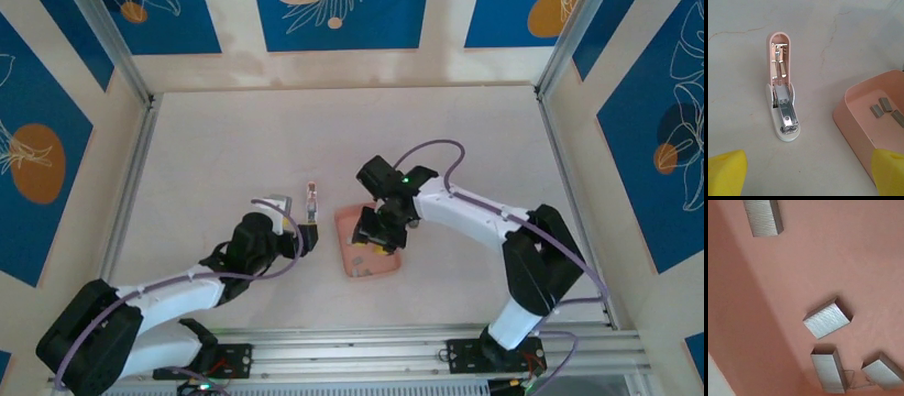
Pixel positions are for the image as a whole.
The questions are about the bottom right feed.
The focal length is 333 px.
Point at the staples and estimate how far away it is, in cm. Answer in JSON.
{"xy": [827, 318], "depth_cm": 15.3}
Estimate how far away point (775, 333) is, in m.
0.164
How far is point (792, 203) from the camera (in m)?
0.133
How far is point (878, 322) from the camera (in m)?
0.149
